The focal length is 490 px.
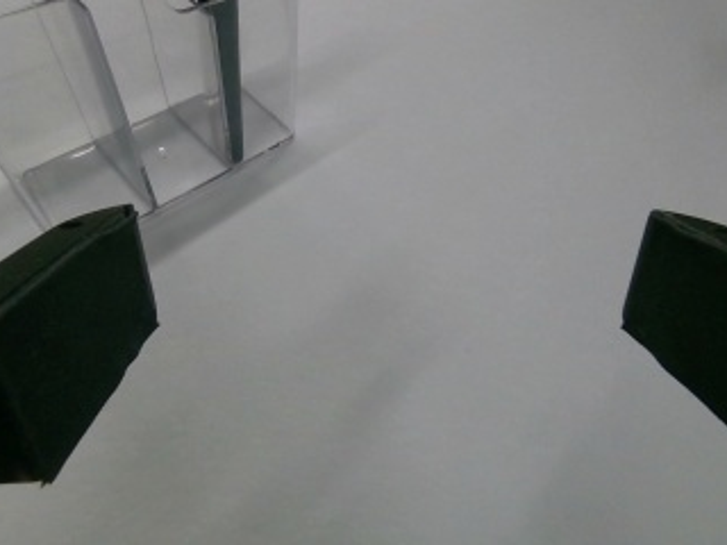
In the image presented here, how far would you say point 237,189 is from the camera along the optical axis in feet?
0.787

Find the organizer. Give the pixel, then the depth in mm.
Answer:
[94,126], 175 mm

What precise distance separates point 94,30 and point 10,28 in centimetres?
2.2

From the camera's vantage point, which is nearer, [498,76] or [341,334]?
[341,334]

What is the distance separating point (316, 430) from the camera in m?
0.182

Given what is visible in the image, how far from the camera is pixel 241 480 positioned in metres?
0.170

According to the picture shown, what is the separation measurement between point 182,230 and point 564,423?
181 millimetres

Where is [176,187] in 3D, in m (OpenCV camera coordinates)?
(-0.086, -0.039, 0.226)

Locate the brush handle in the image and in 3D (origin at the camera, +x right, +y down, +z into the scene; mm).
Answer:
[226, 78], at (-56, -79, 200)

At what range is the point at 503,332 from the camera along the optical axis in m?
0.213

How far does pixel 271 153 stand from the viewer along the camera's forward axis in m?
0.256

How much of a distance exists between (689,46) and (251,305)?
374 mm

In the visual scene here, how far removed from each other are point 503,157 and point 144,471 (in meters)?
0.227

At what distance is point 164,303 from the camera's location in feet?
0.664

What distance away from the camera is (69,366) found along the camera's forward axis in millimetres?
68

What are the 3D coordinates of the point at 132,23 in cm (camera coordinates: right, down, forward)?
(-7.4, -8.0, 15.7)

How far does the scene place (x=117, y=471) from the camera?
0.167 meters

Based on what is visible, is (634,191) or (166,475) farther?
(634,191)

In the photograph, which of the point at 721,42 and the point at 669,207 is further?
the point at 721,42
